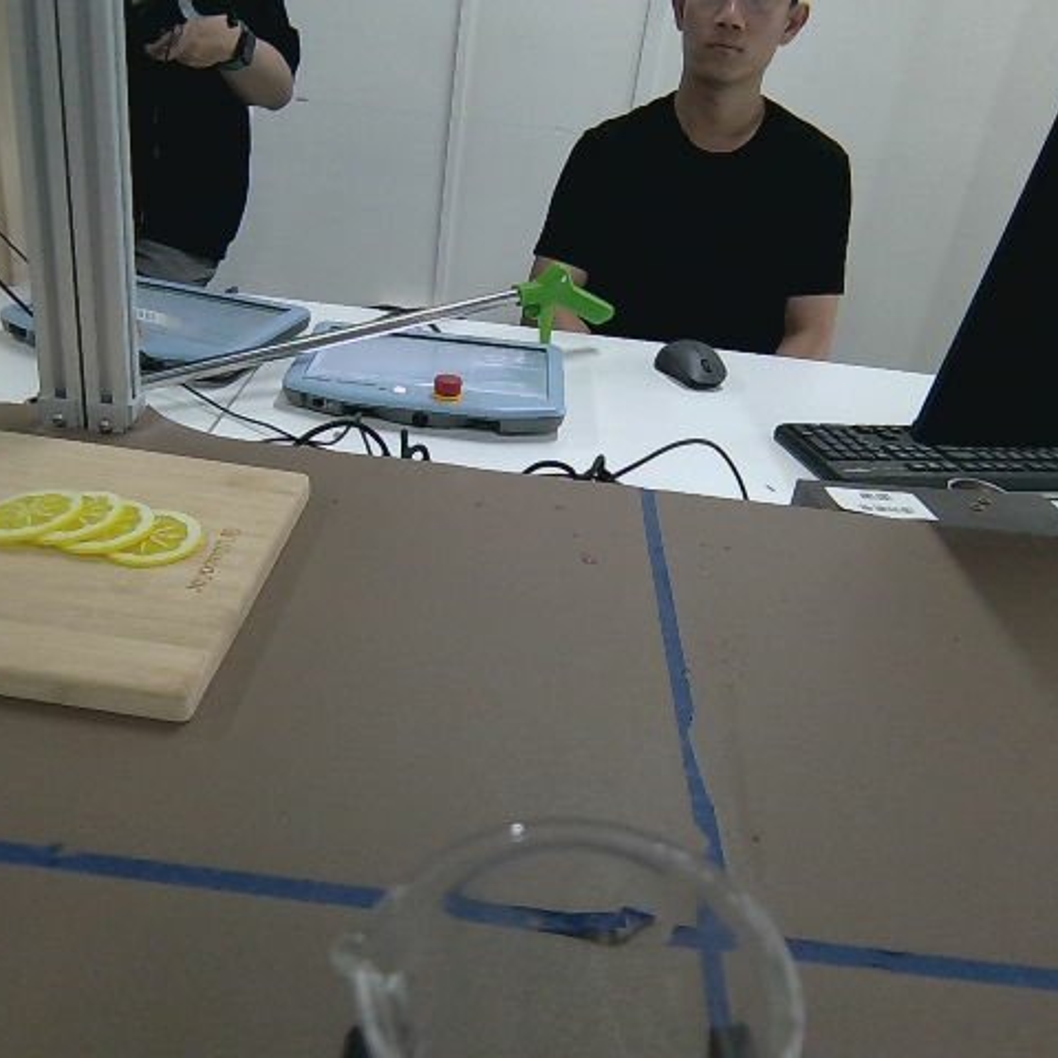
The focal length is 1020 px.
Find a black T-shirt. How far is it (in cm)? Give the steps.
Pixel: (695, 241)
Opposite edges: (552, 202), (848, 235)
Size in the image = sqrt((848 - 552)^2 + (235 - 202)^2) = 298 px
Actual size: about 46.7 cm
Depth = focal length * actual size / size in the image = 1020 * 46.7 / 298 = 159.8 cm
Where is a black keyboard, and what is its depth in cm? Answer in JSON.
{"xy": [836, 452], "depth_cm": 106.6}
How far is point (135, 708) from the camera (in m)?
0.47
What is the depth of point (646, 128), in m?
1.61
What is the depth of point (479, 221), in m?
2.54
